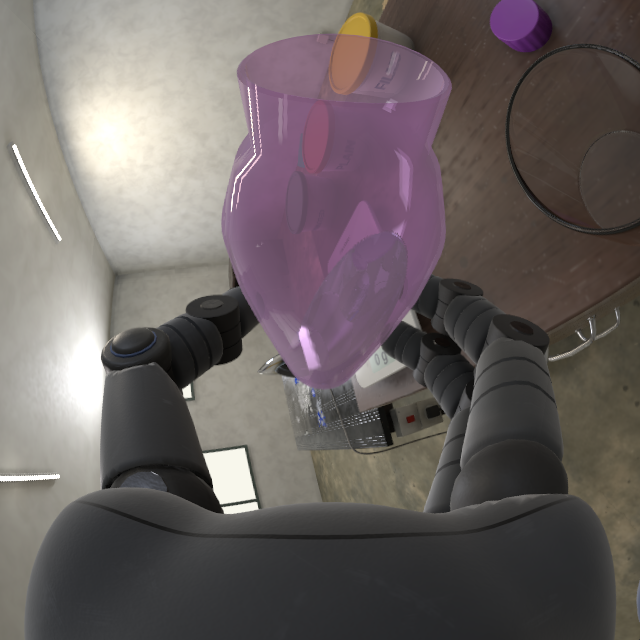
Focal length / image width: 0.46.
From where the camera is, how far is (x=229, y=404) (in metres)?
3.746

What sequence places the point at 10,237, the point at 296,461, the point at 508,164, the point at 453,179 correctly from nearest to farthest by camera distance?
the point at 508,164 < the point at 453,179 < the point at 10,237 < the point at 296,461

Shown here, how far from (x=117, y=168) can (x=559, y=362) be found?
386.6cm

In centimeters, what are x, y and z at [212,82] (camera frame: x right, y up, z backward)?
(-97.1, 214.6, -191.9)

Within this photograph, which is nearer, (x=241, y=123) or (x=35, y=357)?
(x=35, y=357)

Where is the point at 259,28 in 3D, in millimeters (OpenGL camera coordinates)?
(-501, 2416, -1539)

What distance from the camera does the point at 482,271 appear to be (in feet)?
0.724

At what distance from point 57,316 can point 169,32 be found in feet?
9.125

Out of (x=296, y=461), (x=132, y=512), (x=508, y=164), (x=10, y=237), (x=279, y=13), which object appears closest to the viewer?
(x=132, y=512)

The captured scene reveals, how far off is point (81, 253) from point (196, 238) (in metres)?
1.664

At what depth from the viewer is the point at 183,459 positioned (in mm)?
56

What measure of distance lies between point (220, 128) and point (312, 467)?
13.948 ft

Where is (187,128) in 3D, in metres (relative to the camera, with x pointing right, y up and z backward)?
(-1.321, 1.910, -2.290)

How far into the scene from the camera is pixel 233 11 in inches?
52.30

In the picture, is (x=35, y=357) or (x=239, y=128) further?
(x=239, y=128)

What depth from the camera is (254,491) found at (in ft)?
10.831

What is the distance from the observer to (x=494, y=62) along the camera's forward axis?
0.482 feet

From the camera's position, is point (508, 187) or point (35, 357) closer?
point (508, 187)

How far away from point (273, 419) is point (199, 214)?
2.921 meters

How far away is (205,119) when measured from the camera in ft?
7.433

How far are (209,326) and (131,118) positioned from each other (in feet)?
10.467

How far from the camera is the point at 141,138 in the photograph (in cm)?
218.5

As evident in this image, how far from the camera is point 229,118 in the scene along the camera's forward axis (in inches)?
92.12
